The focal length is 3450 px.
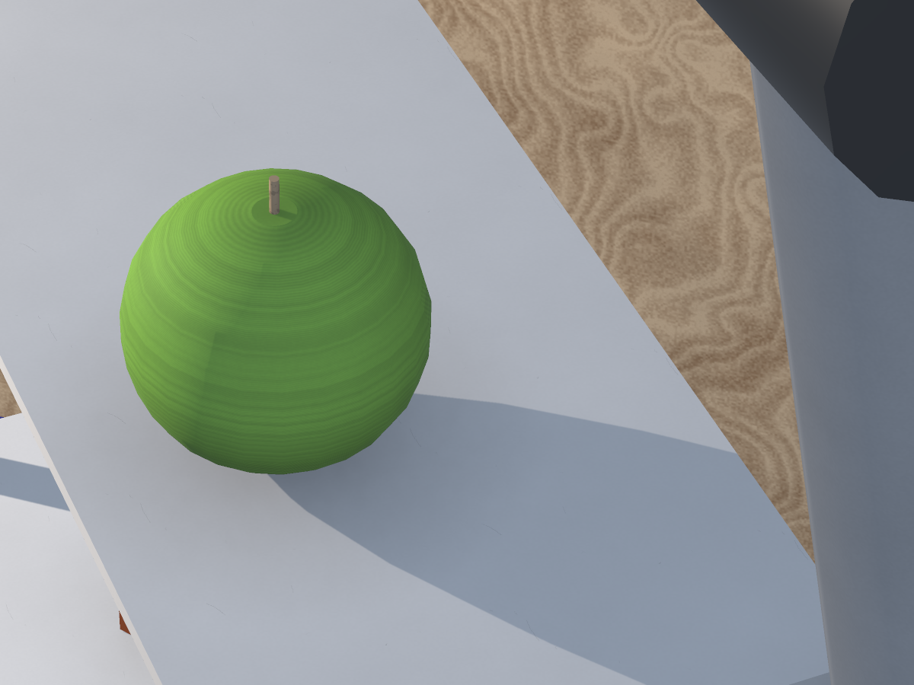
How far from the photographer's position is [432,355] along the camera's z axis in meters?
0.902

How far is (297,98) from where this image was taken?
3.222 ft

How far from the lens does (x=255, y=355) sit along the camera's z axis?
0.820m

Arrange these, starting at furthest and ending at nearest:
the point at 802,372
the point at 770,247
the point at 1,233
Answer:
the point at 770,247
the point at 1,233
the point at 802,372

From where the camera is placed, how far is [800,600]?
33.03 inches

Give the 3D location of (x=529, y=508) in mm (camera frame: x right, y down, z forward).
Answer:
(18, 41, 860)

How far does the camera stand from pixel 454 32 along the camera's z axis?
1.629 m

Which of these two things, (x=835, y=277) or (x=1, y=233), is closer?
(x=835, y=277)

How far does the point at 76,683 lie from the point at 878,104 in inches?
21.33

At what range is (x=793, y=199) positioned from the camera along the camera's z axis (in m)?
0.620

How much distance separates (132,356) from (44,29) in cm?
19.2

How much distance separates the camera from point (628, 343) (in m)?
0.907

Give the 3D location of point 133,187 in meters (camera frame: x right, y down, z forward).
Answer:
(-0.089, -0.043, 0.951)

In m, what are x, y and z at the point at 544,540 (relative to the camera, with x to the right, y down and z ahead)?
(0.022, 0.049, 0.852)

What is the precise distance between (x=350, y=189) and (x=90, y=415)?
0.093m

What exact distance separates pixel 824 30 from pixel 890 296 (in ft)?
0.279

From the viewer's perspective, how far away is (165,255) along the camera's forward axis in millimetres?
834

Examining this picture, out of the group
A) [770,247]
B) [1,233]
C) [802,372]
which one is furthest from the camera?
[770,247]

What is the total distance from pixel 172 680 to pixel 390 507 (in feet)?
0.256

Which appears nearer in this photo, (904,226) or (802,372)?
(904,226)

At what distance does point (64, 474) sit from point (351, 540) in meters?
0.076

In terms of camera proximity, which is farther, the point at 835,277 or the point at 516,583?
the point at 516,583

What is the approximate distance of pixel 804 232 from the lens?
0.623 meters
